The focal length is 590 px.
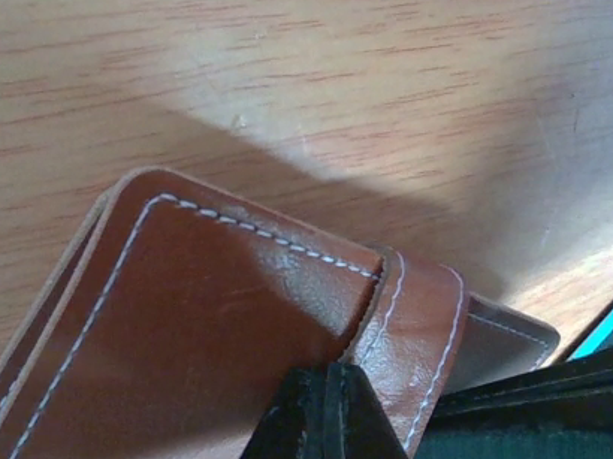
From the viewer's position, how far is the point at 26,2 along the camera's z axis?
0.211ft

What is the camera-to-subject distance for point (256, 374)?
0.090 m

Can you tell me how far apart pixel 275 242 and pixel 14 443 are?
0.042 metres

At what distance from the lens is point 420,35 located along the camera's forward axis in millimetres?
89

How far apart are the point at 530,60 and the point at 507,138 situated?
0.049 feet

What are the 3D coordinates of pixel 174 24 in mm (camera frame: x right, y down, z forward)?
(-17, -26, 72)

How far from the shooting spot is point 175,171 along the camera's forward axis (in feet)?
0.248

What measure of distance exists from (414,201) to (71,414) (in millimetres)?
65

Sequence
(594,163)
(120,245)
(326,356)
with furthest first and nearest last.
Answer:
(594,163)
(326,356)
(120,245)

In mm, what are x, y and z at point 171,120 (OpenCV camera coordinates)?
(-18, -15, 79)

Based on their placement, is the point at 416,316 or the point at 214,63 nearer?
the point at 214,63

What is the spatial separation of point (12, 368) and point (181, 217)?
1.17 inches

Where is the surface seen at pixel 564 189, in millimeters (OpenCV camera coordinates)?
(56, -9, 125)

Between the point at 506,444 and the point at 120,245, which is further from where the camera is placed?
the point at 506,444

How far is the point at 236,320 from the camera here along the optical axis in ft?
0.278

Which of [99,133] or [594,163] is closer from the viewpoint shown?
[99,133]

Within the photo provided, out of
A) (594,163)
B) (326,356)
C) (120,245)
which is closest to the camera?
(120,245)

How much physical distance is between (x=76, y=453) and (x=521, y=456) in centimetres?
6.7

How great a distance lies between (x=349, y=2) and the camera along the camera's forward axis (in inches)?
3.18

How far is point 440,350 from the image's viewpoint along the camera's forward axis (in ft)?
0.338

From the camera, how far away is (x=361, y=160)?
0.097 m

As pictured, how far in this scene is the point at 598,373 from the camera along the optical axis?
0.100m

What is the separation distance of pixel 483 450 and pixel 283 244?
1.98 inches
